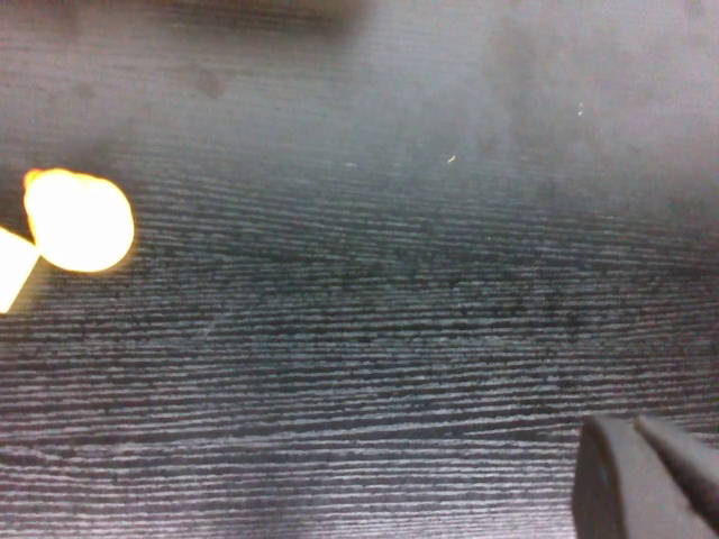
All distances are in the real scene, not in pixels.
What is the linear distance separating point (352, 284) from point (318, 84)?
11.7 centimetres

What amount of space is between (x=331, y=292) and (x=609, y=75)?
0.756 ft

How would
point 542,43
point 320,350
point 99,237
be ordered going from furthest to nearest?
1. point 542,43
2. point 320,350
3. point 99,237

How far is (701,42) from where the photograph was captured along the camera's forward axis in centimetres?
46.0

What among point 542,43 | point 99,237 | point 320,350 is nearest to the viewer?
point 99,237

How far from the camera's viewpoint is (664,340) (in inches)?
17.18

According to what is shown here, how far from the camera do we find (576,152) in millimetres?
431

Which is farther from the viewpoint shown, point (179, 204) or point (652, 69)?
point (652, 69)

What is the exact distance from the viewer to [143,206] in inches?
14.32

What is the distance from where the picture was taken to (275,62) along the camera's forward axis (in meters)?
0.387

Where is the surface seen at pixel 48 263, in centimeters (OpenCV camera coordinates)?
(-15.7, -1.1, 35.0)

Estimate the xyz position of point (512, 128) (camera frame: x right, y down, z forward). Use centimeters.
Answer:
(9.5, -9.6, 42.1)

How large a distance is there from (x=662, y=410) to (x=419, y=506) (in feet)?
0.552

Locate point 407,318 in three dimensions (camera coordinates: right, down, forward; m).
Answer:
(0.029, 0.020, 0.396)

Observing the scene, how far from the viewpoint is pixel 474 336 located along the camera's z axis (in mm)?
405

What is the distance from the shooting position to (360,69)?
40.0cm

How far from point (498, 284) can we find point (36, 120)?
0.270m

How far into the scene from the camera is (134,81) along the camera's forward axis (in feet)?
1.203

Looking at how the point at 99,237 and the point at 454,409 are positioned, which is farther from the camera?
the point at 454,409

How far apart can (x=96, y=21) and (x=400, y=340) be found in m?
0.239

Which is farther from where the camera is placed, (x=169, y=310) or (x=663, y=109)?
(x=663, y=109)

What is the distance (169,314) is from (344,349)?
0.098 m

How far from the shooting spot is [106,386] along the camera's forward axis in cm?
35.3
